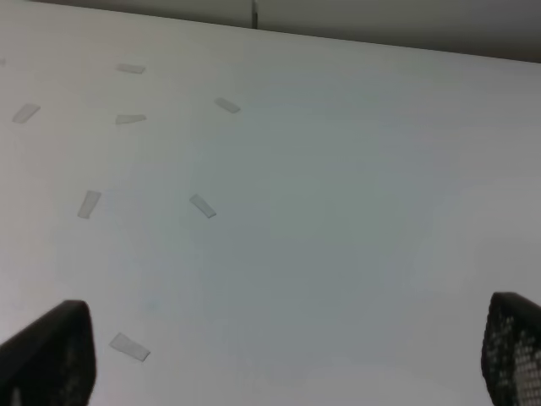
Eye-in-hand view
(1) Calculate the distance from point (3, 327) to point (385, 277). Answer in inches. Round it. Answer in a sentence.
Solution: Measured point to point, point (3, 327) and point (385, 277) are 12 in apart.
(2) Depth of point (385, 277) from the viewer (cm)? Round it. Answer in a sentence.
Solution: The depth of point (385, 277) is 43 cm.
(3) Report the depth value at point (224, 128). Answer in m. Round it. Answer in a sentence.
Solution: The camera sees point (224, 128) at a depth of 0.55 m.
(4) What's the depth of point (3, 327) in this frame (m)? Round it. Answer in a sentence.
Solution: The z-distance from the camera to point (3, 327) is 0.37 m.
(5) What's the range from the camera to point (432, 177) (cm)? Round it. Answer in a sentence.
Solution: The camera is separated from point (432, 177) by 51 cm.
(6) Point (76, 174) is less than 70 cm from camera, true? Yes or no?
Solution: Yes.
